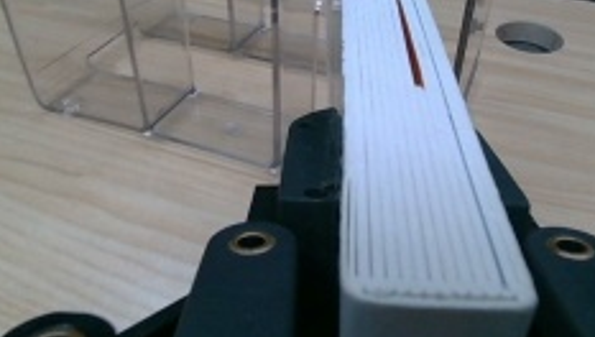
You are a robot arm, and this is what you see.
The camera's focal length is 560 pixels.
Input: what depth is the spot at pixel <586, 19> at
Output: 16.5in
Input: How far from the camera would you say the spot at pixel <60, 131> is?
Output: 12.8in
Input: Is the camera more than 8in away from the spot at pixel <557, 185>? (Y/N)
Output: Y
